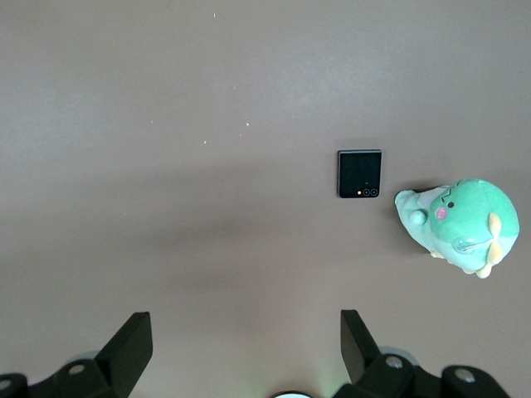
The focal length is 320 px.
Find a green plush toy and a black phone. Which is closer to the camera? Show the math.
Green plush toy: pixel (465, 220), depth ~ 40.7 cm
Black phone: pixel (358, 166), depth ~ 55.6 cm
Comparison: 40.7 < 55.6
Closer: green plush toy
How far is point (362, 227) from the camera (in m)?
0.590
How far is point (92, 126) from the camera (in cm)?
56.3
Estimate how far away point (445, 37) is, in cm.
51.0
